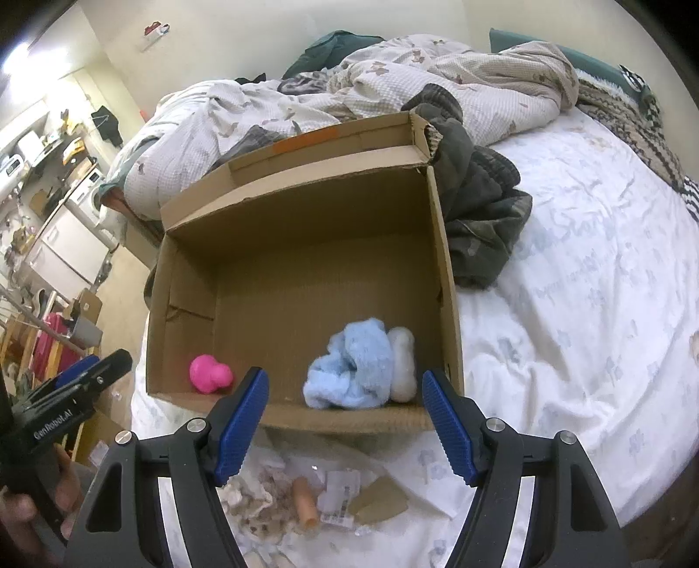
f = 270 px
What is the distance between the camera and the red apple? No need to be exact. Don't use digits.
Not found
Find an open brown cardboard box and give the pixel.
column 446, row 280
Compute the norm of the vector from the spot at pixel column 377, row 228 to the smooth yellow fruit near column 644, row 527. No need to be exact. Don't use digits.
Smooth yellow fruit not visible
